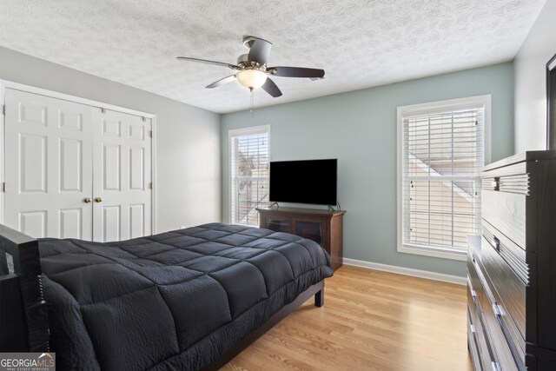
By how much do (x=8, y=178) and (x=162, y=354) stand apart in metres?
2.92

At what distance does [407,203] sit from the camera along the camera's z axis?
11.7ft

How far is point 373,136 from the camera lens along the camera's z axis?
377cm

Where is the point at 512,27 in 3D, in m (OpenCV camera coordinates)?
(2.04, -1.38, 2.32)

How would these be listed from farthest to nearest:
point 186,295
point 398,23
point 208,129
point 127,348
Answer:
point 208,129, point 398,23, point 186,295, point 127,348

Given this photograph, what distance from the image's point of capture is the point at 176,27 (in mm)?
2357

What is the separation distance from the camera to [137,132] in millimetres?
3932

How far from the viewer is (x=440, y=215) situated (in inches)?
132

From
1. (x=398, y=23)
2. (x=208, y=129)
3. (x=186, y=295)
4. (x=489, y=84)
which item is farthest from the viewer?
(x=208, y=129)

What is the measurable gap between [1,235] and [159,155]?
3702 millimetres

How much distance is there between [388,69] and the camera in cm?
321

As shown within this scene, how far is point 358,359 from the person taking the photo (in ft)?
6.10

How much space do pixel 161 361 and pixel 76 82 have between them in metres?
3.54

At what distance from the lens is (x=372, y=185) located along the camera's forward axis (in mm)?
3777

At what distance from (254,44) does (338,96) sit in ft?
6.95

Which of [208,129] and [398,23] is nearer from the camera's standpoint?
[398,23]

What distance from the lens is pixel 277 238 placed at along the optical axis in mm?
2564

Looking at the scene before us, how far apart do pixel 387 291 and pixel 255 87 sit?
2605 mm

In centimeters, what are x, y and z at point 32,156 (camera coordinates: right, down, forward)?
(-269, -31, 292)

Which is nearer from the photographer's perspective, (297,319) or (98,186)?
(297,319)

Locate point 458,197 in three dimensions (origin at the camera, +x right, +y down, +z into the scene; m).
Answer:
(2.20, 0.15, 3.25)

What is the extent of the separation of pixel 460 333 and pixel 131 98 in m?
4.66

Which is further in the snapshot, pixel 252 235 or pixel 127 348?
pixel 252 235
